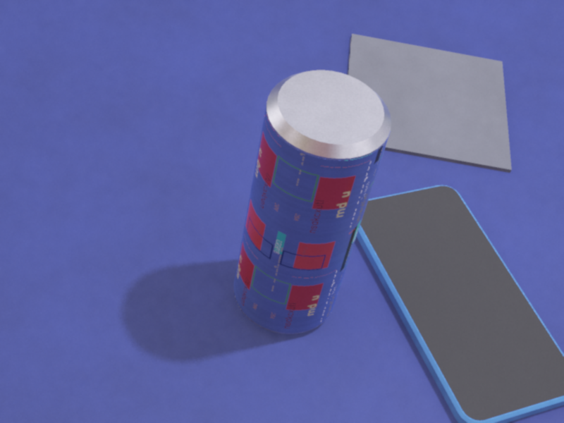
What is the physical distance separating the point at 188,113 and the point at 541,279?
0.23 metres

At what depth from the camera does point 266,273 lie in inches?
17.31

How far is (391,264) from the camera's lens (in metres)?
0.50

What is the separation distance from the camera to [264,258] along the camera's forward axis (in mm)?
435

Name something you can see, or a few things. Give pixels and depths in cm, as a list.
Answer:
- tile (437, 101): 60.7 cm

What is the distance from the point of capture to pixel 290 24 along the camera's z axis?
642 mm

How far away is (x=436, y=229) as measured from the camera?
20.70 inches

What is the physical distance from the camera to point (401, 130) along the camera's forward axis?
0.58 m

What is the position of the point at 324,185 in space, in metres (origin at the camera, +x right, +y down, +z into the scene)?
(0.018, -0.011, 0.388)

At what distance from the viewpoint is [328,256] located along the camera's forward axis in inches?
16.80

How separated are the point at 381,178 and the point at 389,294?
0.288 feet

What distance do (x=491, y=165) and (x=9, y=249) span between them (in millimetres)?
286

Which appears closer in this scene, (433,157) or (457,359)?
(457,359)

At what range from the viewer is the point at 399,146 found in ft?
1.88

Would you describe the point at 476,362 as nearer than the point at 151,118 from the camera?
Yes

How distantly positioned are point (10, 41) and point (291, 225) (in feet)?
0.90

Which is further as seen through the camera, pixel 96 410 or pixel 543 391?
pixel 543 391

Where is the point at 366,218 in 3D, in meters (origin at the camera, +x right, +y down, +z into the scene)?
(0.047, 0.004, 0.523)
